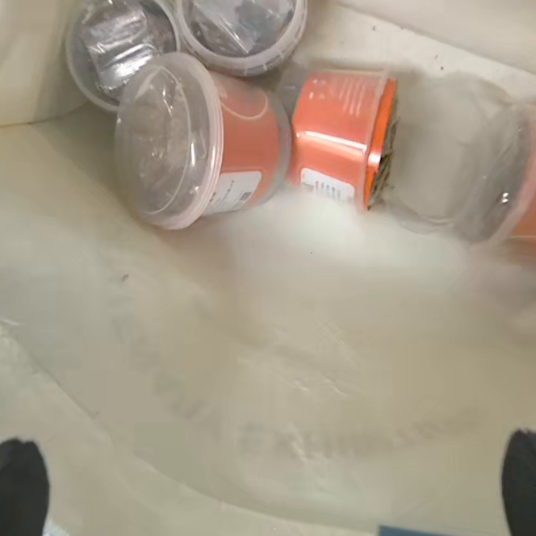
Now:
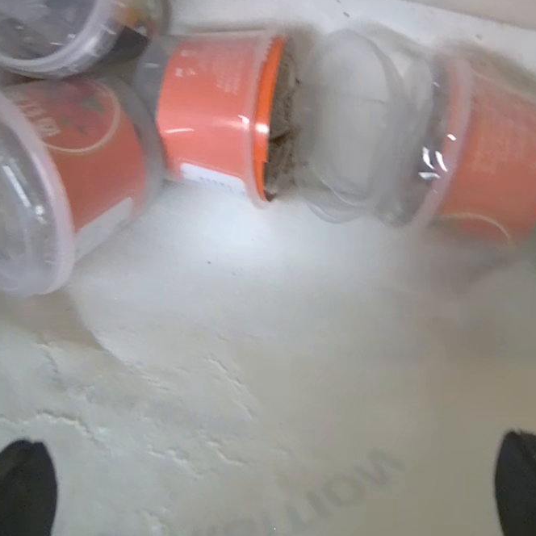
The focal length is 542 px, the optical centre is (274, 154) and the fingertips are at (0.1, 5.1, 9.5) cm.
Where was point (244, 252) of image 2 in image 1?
[340, 249]
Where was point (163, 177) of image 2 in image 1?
[284, 178]
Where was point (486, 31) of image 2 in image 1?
out of view
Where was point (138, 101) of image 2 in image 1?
[281, 106]
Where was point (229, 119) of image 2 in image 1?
[351, 134]
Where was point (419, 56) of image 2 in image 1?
[506, 105]
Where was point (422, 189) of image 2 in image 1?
[503, 210]
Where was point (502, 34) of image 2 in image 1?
out of view
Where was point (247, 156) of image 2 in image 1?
[362, 166]
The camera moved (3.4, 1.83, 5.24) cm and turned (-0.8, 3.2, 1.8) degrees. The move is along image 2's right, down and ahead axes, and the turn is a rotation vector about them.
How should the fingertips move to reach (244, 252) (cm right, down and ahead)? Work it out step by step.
Match in image 1: (340, 249)
Lens distortion: small
Corrected for the turn = (340, 249) rotated by (0.8, -3.2, -1.8) degrees = (312, 239)
Parallax in x = 312 - 244 = 68 px
Pixels from centre = 312 - 274 = 38 px
Depth = (focal length * move right - pixels from centre * move ahead) / parallax = (542 * 3.4 - 38 * 5.24) / 68 = (1842.8 - 199.12) / 68 = 1643.68 / 68 = 24.2 cm
Right of the camera ~ -1.3 cm
Down from the camera ~ 4.1 cm
Offset = (right, down, depth) - fingertips = (-1.3, 4.1, 24.2) - (0.1, 5.1, 9.5) = (-1.4, -1.0, 14.7) cm
Is that point where the fingertips would close? no
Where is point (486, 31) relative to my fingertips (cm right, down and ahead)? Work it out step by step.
Match in image 1: out of view, so can't triangulate
Depth by eye ~ 24.6 cm
Right of the camera ~ 9.7 cm
Down from the camera ~ -5.2 cm
Offset = (right, down, depth) - fingertips = (9.7, -5.2, 24.6) - (0.1, 5.1, 9.5) = (9.6, -10.3, 15.1) cm
Is that point where the fingertips would close? no
